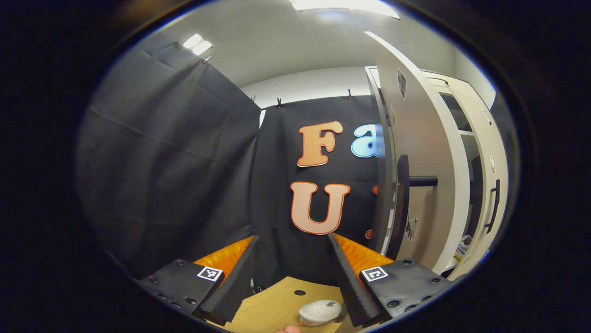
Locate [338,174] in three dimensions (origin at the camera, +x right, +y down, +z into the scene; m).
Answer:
(0.231, 0.036, 0.747)

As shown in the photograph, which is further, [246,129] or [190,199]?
[246,129]

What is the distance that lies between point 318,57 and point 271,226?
223.7cm

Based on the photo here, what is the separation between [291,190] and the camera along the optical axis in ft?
2.759

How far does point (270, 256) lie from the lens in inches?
30.68

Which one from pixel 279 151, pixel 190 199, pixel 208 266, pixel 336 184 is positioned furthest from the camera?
pixel 279 151

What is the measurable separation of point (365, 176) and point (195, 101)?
0.942m

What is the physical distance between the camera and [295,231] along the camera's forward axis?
2.554ft

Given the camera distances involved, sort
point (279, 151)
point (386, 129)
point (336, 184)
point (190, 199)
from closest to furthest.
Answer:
point (386, 129)
point (190, 199)
point (336, 184)
point (279, 151)

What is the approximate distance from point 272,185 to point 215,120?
53.3 cm

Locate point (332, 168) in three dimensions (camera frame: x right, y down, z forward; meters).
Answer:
(0.201, -0.002, 0.770)

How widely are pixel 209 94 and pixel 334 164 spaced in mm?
803

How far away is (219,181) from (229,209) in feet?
0.577

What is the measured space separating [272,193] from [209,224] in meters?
0.424

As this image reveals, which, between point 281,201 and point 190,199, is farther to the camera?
point 281,201

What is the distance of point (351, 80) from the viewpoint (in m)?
1.331

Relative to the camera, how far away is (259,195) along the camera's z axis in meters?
0.831

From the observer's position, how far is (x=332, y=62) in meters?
1.484

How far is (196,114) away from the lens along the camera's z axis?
1.773 ft

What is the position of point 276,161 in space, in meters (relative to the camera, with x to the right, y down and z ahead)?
(-0.112, -0.049, 0.919)

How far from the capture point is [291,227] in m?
0.797

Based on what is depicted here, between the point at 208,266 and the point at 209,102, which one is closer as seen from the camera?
the point at 208,266

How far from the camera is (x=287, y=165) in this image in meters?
0.891
